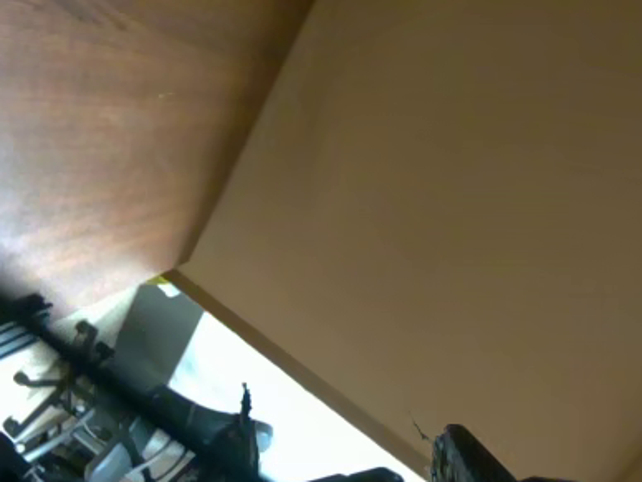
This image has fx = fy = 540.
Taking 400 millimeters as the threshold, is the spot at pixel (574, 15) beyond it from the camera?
yes
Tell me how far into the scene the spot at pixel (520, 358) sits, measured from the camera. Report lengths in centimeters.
about 79.3 centimeters
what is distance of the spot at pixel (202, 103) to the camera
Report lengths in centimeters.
about 70.0 centimeters
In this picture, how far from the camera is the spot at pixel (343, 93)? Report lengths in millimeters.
about 828 millimeters
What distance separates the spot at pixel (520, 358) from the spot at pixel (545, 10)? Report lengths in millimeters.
about 498 millimeters
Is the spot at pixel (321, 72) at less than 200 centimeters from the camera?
yes
